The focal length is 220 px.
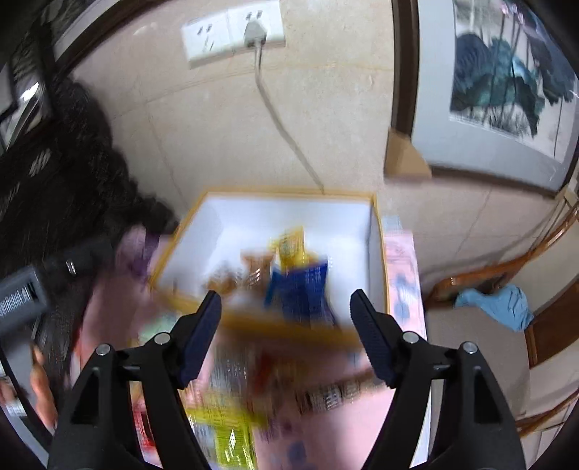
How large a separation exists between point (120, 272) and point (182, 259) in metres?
0.268

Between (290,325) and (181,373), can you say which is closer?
(181,373)

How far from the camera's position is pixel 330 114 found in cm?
33.9

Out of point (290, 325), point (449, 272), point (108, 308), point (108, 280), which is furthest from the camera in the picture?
point (449, 272)

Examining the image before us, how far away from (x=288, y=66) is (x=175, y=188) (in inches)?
15.13

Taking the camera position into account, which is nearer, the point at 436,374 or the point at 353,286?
the point at 436,374

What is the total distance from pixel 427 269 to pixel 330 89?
0.634m

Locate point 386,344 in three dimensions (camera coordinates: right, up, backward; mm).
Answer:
(37, -41, -71)

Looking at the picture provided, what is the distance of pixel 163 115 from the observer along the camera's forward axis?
35.2cm

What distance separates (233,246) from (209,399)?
310 millimetres

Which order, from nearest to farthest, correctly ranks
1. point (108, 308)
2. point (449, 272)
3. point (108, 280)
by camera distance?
point (108, 308)
point (108, 280)
point (449, 272)

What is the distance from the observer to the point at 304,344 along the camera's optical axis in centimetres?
29.9

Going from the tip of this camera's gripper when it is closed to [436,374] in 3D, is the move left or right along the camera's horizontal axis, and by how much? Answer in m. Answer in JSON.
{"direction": "right", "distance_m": 0.053}

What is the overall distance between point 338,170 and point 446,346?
57.3cm

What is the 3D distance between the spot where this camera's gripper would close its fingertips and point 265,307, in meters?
0.249

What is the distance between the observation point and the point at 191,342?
76 mm

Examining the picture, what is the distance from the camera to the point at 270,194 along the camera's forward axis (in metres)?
0.390

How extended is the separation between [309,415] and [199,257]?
1.106 ft

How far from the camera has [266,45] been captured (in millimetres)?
254

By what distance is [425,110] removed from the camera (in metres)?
0.267

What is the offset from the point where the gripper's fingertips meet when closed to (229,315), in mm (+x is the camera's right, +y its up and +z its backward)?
(-69, -56, -114)

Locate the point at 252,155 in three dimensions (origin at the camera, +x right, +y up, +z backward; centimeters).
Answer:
(-7.0, 16.1, -41.8)

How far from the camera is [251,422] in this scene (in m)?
0.221

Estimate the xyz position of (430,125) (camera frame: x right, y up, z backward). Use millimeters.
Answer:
(242, 187, -286)

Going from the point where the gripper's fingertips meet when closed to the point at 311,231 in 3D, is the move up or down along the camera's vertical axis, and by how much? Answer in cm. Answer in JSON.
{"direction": "up", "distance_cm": 4.7}

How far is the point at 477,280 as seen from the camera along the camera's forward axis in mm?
458

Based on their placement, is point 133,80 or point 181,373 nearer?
point 181,373
